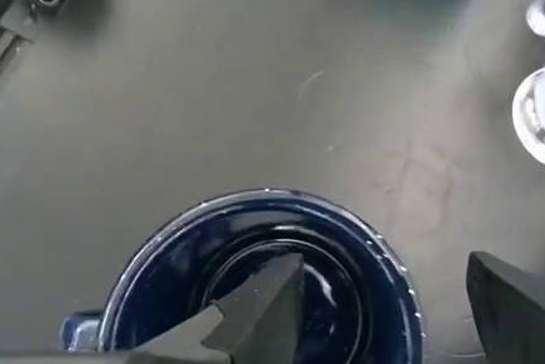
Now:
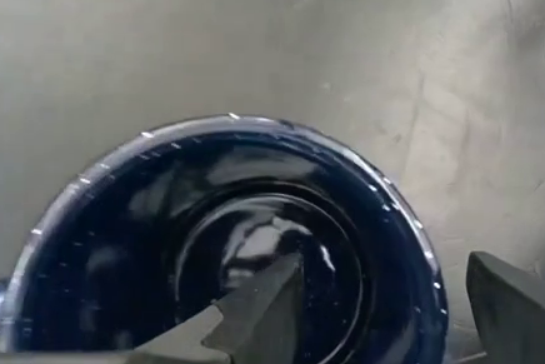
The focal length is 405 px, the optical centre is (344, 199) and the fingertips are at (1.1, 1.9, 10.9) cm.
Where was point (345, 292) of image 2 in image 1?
[345, 323]
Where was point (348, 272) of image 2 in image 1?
[348, 304]
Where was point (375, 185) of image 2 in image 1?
[369, 239]
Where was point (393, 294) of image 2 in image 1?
[386, 325]
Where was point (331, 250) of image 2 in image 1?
[333, 284]
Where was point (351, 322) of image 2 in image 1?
[352, 348]
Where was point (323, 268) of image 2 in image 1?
[325, 300]
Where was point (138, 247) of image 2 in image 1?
[177, 287]
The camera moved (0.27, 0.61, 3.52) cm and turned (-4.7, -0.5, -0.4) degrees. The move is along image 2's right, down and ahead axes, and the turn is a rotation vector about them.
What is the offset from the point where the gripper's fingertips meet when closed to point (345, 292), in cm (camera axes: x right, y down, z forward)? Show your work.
In image 1: (345, 323)
Lens distortion: small
With the camera's turn undone = (345, 323) rotated by (4.7, 0.5, 0.4) degrees = (348, 287)
Parallax in y = 287 − 292 = -5 px, too small to triangulate
Estimated depth ≈ 16.5 cm
Right of the camera = (x − centre x) × depth / focal length = (345 − 344) × 16.5 / 405 = 0.0 cm
Down from the camera = (y − centre y) × depth / focal length = (292 − 199) × 16.5 / 405 = 3.8 cm
Offset = (right, down, depth) − fingertips = (0.0, 3.8, 16.5) − (1.1, 1.9, 10.9) = (-1.1, 1.9, 5.6) cm
Between the fingers? no
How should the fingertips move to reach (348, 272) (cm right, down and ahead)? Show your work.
In image 1: (348, 304)
Lens distortion: small
With the camera's turn undone = (348, 304) rotated by (4.7, 0.5, 0.4) degrees = (351, 269)
Parallax in x = 351 − 348 = 3 px, too small to triangulate
Estimated depth ≈ 16.5 cm
Right of the camera = (x − centre x) × depth / focal length = (348 − 344) × 16.5 / 405 = 0.2 cm
Down from the camera = (y − centre y) × depth / focal length = (272 − 199) × 16.5 / 405 = 3.0 cm
Offset = (right, down, depth) − fingertips = (0.2, 3.0, 16.5) − (1.1, 1.9, 10.9) = (-0.9, 1.1, 5.6) cm
Between the fingers? no
